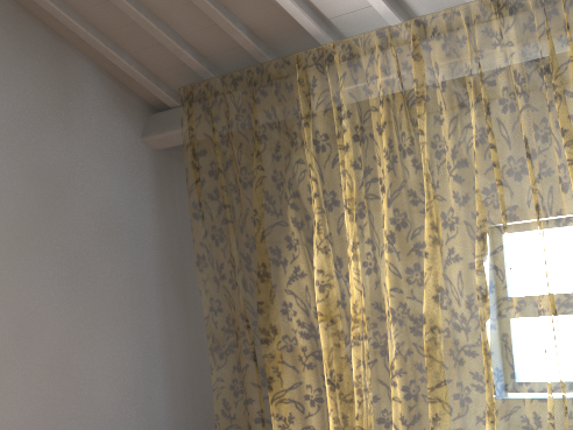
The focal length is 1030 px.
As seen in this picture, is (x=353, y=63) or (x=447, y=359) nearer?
(x=447, y=359)

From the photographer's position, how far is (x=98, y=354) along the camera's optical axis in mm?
5909

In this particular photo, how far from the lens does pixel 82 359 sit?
5812 millimetres

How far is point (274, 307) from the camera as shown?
2454 centimetres

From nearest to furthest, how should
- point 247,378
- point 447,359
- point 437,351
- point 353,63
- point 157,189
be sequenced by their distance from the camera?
point 157,189 → point 447,359 → point 353,63 → point 247,378 → point 437,351

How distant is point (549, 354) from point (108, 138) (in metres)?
8.00

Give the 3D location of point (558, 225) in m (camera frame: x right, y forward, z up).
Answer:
(3.40, 13.05, -0.14)

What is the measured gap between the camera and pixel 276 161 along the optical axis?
15.8 metres

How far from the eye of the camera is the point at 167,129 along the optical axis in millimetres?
6247

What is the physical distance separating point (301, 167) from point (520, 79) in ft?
13.4

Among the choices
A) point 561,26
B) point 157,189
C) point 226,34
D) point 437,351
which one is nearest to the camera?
point 226,34

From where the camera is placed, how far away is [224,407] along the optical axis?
16357mm

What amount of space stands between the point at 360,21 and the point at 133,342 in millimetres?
2317

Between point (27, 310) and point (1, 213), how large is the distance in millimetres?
542

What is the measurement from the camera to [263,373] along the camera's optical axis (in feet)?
53.1

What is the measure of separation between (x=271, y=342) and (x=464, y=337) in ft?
36.3

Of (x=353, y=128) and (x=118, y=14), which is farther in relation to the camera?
(x=353, y=128)

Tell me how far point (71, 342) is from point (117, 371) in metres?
0.37

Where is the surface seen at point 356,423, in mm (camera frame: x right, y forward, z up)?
(1435, 20946, -4253)

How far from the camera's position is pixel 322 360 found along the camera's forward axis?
15.5 meters

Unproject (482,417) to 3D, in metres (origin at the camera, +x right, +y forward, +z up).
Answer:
(2.54, 13.38, -2.63)

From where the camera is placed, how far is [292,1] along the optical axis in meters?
5.17

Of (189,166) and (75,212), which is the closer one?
(75,212)
